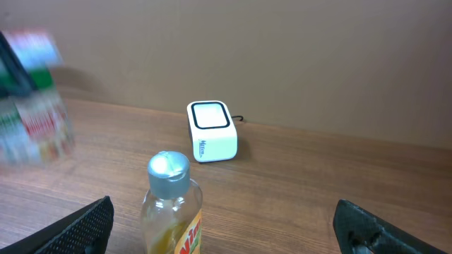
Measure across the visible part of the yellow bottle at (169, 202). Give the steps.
Physical span: about 4.7 cm
Edges: (143, 202), (201, 202)
Span in pixels = 201 - 143 = 58 px
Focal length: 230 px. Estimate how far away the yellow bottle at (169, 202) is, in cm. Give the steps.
Distance = focal length * physical span / span in pixels = 230 * 4.7 / 58 = 18.6 cm
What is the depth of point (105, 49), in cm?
66.1
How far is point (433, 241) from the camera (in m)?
0.310
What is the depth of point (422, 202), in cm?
37.7
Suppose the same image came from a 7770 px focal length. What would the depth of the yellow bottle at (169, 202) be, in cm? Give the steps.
Distance = focal length * physical span / span in pixels = 7770 * 4.7 / 58 = 629.6 cm
